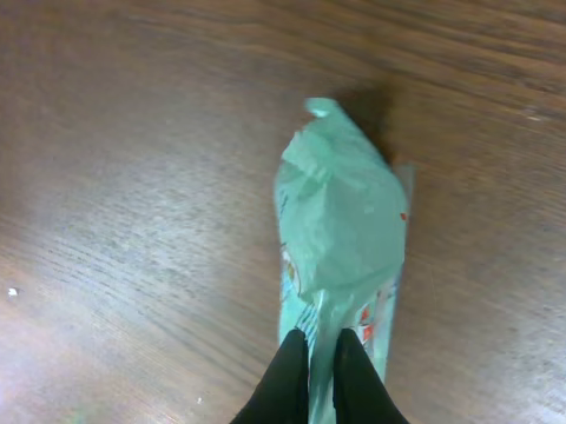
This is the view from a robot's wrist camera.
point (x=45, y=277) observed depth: 10.8 in.
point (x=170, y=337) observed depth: 8.9 in.
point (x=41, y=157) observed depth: 9.2 in.
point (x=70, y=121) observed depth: 8.3 in.
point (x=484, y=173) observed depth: 4.6 in.
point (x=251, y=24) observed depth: 5.6 in.
